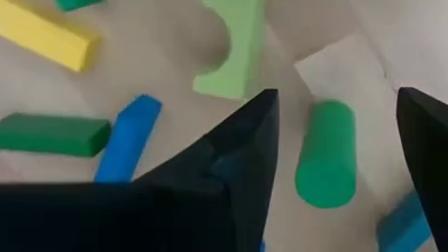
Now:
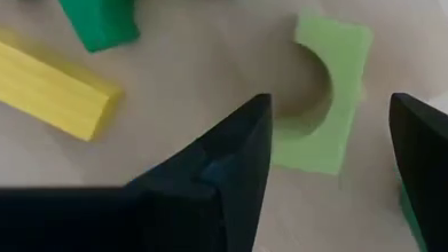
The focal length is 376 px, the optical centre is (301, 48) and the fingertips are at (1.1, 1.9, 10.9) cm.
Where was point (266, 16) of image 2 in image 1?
out of view
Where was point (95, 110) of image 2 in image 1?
[78, 52]
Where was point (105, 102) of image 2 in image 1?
[85, 45]
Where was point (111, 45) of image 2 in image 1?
[82, 5]
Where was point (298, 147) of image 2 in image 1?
[209, 79]
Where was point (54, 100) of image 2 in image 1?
[52, 43]
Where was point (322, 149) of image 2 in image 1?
[226, 81]
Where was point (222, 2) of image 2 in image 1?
out of view
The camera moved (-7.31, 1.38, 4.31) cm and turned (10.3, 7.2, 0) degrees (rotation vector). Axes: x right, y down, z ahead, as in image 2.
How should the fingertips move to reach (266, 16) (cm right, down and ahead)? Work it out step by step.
Match in image 1: out of view, so can't triangulate
Estimated depth ≈ 17.0 cm
Right of the camera = (x - centre x) × depth / focal length = (266 - 301) × 17.0 / 376 = -1.6 cm
Down from the camera = (y - centre y) × depth / focal length = (16 - 48) × 17.0 / 376 = -1.4 cm
From the fingertips = (right, down, depth) - fingertips = (-1.6, -1.4, 17.0) - (1.1, 1.9, 10.9) = (-2.7, -3.3, 6.1) cm
If I closed now, would that point be between the fingertips? no
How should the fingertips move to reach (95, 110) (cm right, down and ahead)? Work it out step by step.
Match in image 1: (78, 52)
Lens distortion: small
Without the rotation = (78, 52) rotated by (-10.3, -7.2, 0) degrees = (3, 124)
Disparity in x = 3 - 95 = -92 px
Pixels from centre = 3 - 301 = -298 px
Depth = (focal length × move right - pixels from centre × move ahead) / disparity = (376 × (-7.31) - (-298) × 4.31) / (-92) = (-2748.56 - (-1284.38)) / (-92) = -1464.18 / (-92) = 15.9 cm
Right of the camera = (x - centre x) × depth / focal length = (95 - 301) × 15.9 / 376 = -8.7 cm
Down from the camera = (y - centre y) × depth / focal length = (110 - 48) × 15.9 / 376 = 2.6 cm
From the fingertips = (right, down, depth) - fingertips = (-8.7, 2.6, 15.9) - (1.1, 1.9, 10.9) = (-9.8, 0.7, 5.0) cm
If I closed now, would that point be between the fingertips? no
